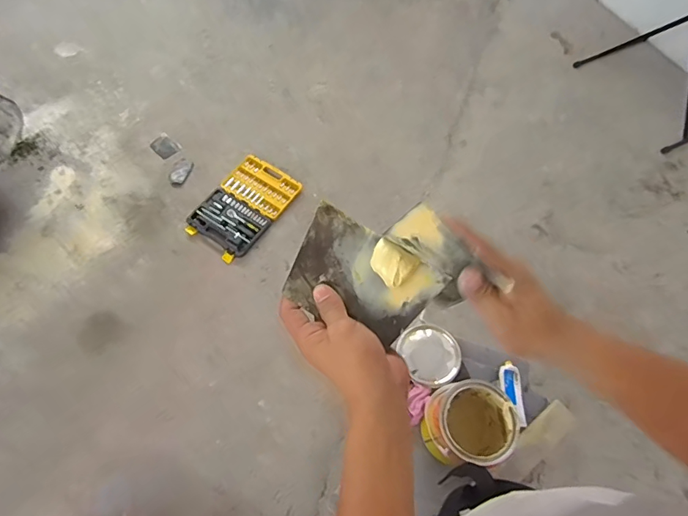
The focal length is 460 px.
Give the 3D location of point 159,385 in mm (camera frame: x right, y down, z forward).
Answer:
(-615, 424, 1521)

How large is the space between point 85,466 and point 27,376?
391mm

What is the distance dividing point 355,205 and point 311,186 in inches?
7.93

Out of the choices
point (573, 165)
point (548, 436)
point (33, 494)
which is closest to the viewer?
point (548, 436)

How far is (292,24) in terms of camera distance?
2.34 meters

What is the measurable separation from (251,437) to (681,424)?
51.05 inches

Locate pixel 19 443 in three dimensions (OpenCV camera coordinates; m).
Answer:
(-1.034, 0.591, 1.455)

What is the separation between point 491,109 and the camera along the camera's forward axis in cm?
210.5

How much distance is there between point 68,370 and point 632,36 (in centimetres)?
288.0

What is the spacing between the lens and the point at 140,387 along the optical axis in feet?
5.00

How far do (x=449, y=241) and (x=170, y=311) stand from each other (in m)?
1.48

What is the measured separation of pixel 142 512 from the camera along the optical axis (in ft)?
4.44

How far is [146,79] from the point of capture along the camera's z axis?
7.210 ft

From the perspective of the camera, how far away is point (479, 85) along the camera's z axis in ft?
7.01

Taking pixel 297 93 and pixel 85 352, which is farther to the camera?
pixel 297 93

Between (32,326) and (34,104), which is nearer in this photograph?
(32,326)

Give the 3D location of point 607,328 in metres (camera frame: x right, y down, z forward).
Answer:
(1.043, 0.280, 1.811)

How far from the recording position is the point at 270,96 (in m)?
2.17

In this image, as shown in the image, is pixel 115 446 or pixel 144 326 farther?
pixel 144 326

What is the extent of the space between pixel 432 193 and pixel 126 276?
127.7cm

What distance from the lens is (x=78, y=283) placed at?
1.69 metres

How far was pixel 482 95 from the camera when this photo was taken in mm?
2123

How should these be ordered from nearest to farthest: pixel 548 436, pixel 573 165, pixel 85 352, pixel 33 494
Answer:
1. pixel 548 436
2. pixel 33 494
3. pixel 85 352
4. pixel 573 165
